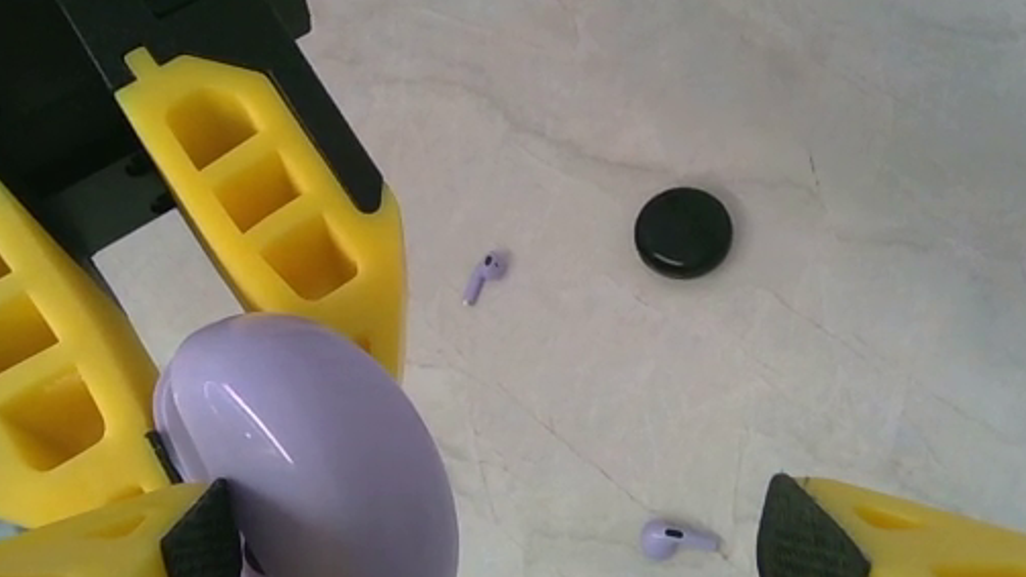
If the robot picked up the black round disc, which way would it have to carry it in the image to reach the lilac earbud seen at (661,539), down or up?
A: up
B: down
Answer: B: down
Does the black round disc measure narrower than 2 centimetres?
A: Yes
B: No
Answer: B: No
